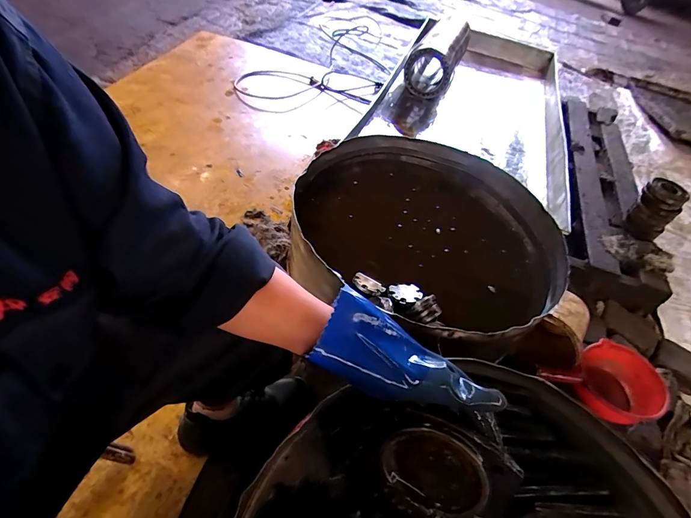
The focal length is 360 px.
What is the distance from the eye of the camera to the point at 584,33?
2.038 metres

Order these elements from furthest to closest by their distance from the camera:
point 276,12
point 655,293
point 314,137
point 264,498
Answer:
point 276,12
point 314,137
point 655,293
point 264,498

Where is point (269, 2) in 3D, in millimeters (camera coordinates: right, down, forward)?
(-454, -1531, 2139)

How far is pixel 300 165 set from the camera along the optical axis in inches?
47.93

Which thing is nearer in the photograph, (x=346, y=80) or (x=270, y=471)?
(x=270, y=471)

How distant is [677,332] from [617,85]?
128.4 cm

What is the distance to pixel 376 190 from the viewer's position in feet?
2.482

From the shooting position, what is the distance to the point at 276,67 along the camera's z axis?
1685 millimetres

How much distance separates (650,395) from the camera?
0.739 m

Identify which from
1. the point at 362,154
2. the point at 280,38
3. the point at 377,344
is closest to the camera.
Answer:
the point at 377,344

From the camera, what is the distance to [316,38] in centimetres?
195.2

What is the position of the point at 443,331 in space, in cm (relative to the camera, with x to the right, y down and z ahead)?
(14.4, 10.6, 52.6)

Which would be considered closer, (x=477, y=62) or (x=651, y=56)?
(x=477, y=62)

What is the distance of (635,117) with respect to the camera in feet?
5.116

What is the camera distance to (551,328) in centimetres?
86.1

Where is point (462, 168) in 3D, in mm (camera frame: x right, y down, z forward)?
(269, -207, 821)

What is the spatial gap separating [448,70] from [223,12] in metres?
1.298

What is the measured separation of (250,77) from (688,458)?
1.926m

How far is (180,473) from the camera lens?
2.190 feet

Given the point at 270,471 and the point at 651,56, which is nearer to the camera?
the point at 270,471

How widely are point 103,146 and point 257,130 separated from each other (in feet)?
3.982

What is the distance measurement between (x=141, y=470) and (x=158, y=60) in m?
1.493

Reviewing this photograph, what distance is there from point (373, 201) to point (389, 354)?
456 millimetres
